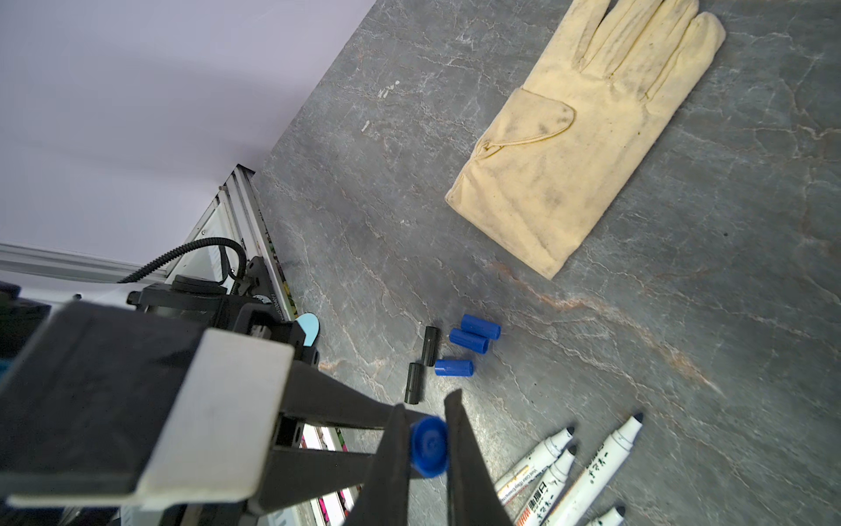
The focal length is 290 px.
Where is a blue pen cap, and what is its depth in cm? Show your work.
Location: (483, 327)
Edges: (461, 321), (500, 333)
Apparent span = sqrt((500 - 461)^2 + (333 - 321)^2) = 41 px
True span: about 3.5 cm
Distance from the camera = focal length * true span / apparent span = 290 * 3.5 / 41 = 24.8 cm
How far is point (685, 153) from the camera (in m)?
0.223
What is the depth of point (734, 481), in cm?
17.7
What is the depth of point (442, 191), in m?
0.326
